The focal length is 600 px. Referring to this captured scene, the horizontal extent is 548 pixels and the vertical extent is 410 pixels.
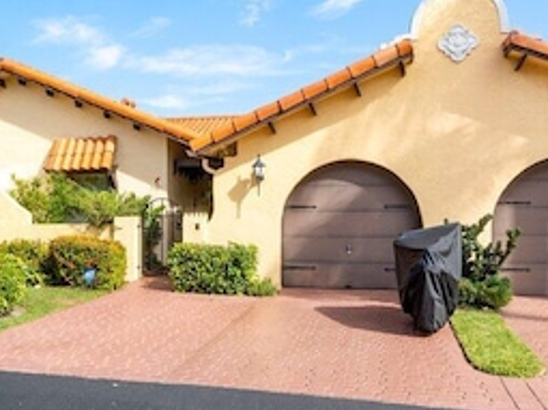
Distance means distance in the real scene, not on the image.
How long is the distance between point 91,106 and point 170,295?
624cm

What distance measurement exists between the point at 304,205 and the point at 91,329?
5.97m

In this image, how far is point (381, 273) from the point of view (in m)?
13.4

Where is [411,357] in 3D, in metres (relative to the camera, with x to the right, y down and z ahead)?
(1.63, 1.89, 8.01)

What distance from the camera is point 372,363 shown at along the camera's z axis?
7654 mm

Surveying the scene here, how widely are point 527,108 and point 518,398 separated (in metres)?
7.75

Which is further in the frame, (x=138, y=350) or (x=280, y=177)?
(x=280, y=177)

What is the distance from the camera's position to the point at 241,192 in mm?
13324

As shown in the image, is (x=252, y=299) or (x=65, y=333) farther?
(x=252, y=299)

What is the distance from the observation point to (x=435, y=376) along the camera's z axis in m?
7.21

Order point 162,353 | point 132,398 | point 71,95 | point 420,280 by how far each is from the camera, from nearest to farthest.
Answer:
point 132,398, point 162,353, point 420,280, point 71,95

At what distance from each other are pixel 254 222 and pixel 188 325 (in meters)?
4.25

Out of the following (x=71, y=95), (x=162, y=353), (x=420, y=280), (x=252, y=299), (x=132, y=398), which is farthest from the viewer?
(x=71, y=95)

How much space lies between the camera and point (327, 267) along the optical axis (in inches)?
529

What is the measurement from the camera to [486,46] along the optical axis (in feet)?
41.8

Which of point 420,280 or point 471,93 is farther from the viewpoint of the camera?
point 471,93

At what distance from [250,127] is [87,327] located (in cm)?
576

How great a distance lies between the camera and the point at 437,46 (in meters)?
12.8

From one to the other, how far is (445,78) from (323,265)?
15.1 feet

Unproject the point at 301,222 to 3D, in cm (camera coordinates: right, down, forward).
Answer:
(50, 36, 1341)

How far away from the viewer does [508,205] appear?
517 inches

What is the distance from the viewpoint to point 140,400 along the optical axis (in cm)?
581

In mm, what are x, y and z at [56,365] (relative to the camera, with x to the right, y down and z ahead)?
(-2614, 1932, 6868)
